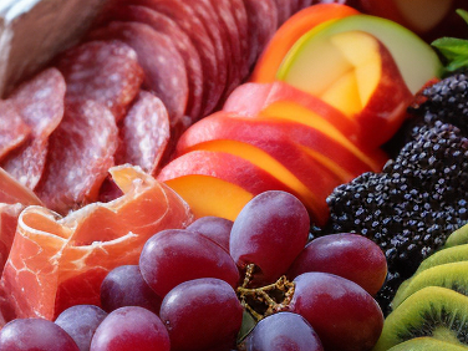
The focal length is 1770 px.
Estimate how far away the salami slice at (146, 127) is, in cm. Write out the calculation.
Edges: (149, 90), (122, 163)
Real size ≈ 2.6 cm
Size in the image = √((149 − 122)² + (163 − 90)²) = 78 px
Depth = focal length × real size / size in the image = 1770 × 2.6 / 78 = 59.0 cm
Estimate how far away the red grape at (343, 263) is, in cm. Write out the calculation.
Edges: (299, 254), (386, 272)
Real size ≈ 2.5 cm
Size in the image = √((386 − 299)² + (272 − 254)²) = 89 px
Depth = focal length × real size / size in the image = 1770 × 2.5 / 89 = 49.7 cm
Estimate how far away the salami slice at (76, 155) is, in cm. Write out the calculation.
Edges: (101, 102), (56, 211)
Real size ≈ 3.9 cm
Size in the image = √((101 − 56)² + (211 − 102)²) = 118 px
Depth = focal length × real size / size in the image = 1770 × 3.9 / 118 = 58.5 cm
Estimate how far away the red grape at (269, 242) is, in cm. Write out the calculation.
Edges: (289, 192), (239, 264)
Real size ≈ 2.5 cm
Size in the image = √((289 − 239)² + (264 − 192)²) = 88 px
Depth = focal length × real size / size in the image = 1770 × 2.5 / 88 = 50.3 cm
